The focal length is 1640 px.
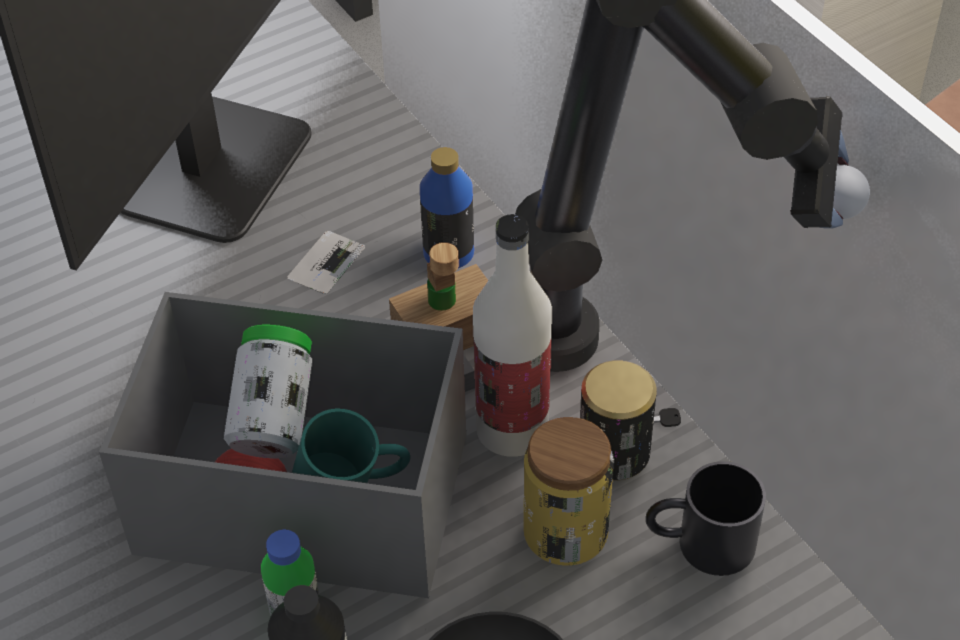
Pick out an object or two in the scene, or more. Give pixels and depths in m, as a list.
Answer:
- bottle (511, 346): 1.562 m
- key (668, 417): 1.720 m

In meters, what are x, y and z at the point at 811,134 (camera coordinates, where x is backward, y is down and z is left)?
(-1.496, -0.169, -0.302)

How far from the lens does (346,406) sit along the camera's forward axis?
1703 millimetres

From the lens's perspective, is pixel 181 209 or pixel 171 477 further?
pixel 181 209

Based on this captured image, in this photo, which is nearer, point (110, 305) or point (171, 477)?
point (171, 477)

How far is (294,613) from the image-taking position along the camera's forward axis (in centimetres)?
140.7

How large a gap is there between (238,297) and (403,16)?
96.0 centimetres

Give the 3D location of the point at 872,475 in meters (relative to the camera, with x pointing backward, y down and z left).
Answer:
(-2.005, 0.190, -0.480)

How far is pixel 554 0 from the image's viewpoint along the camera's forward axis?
219.8cm

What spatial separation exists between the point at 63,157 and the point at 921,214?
2.878 feet

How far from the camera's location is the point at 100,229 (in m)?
1.747

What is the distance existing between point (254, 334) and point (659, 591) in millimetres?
461

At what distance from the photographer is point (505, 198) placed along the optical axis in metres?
2.624

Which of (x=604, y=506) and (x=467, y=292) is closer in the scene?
(x=604, y=506)

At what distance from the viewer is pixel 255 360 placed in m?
1.533

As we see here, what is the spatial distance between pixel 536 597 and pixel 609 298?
923 millimetres

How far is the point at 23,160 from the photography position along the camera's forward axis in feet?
6.567

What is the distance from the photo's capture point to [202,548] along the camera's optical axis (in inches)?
62.57
